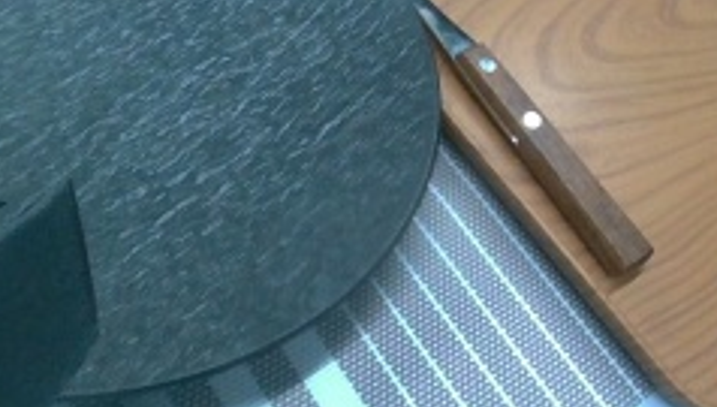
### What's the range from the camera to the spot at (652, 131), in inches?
9.9 in.

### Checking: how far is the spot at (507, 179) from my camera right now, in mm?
230 mm.

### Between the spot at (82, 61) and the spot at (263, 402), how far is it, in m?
0.125 m.

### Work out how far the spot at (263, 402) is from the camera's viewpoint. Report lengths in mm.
180 mm.

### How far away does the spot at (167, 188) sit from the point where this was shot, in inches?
7.7 in.

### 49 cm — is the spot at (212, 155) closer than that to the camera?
Yes.

